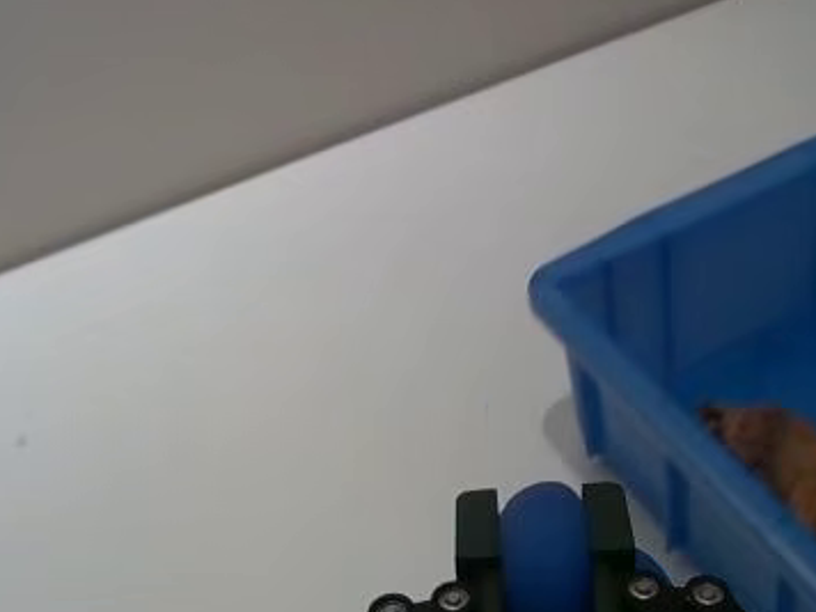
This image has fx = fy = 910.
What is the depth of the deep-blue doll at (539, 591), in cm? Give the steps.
Actual size ≈ 1.4 cm
Endpoints: (507, 592), (589, 590)
Apparent size = √((589 - 507)² + (592 - 590)²) = 82 px
Distance from the camera = focal length × actual size / apparent size = 910 × 1.4 / 82 = 15.5 cm
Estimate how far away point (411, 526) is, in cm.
30.2
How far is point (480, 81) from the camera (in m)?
0.564
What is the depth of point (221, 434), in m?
0.345
